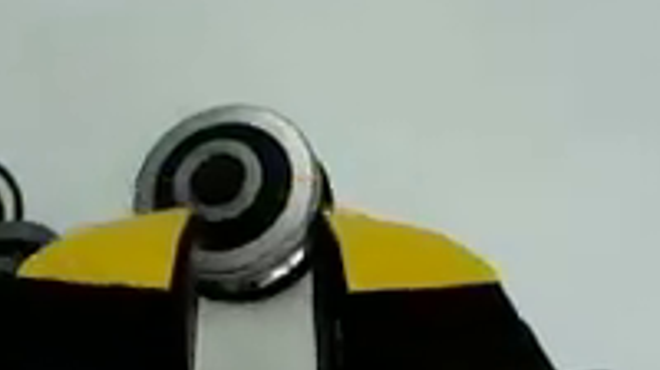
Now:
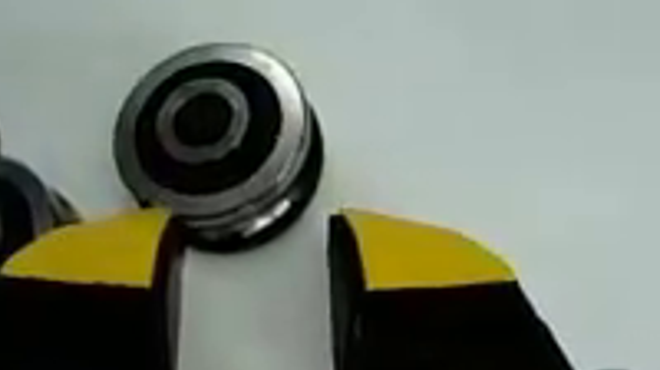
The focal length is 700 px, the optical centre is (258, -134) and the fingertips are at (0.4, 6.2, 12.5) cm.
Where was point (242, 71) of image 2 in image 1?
[254, 132]
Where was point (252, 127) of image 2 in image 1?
[264, 186]
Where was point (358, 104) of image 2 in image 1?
[355, 138]
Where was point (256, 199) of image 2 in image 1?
[270, 253]
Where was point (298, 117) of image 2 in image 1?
[308, 176]
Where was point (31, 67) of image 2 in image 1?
[50, 130]
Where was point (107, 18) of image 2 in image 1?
[118, 70]
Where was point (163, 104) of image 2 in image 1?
[180, 164]
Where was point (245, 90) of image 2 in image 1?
[258, 151]
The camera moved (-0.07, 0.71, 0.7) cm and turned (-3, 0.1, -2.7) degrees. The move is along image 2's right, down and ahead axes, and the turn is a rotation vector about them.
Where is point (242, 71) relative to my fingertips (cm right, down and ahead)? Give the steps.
In image 1: (254, 132)
Lens distortion: too large to triangulate
Depth ≈ 14.4 cm
Right of the camera = (x - centre x) · depth / focal length = (242 - 258) · 14.4 / 700 = -0.3 cm
Down from the camera = (y - centre y) · depth / focal length = (71 - (-134)) · 14.4 / 700 = 4.2 cm
From the fingertips = (right, down, depth) - fingertips = (-0.3, 4.2, 14.4) - (0.4, 6.2, 12.5) = (-0.7, -2.0, 1.9) cm
Would closing now pinch that exact spot? no
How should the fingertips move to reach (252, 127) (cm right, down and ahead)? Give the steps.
In image 1: (264, 186)
Lens distortion: too large to triangulate
Depth ≈ 13.4 cm
Right of the camera ≈ -0.1 cm
Down from the camera ≈ 5.2 cm
From the fingertips = (right, down, depth) - fingertips = (-0.1, 5.2, 13.4) - (0.4, 6.2, 12.5) = (-0.5, -1.0, 0.9) cm
Would closing now pinch that exact spot? maybe
